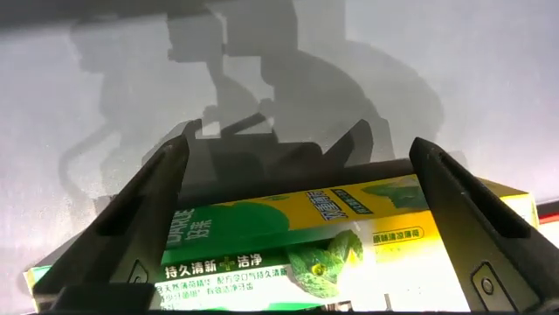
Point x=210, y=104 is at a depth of 7.2 inches.
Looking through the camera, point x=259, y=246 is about 5.6 inches away.
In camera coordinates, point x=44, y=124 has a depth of 6.8 inches.
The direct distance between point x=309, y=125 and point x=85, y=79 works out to 5.5 inches.
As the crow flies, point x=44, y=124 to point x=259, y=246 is 6.0 inches.
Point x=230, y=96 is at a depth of 7.2 inches.
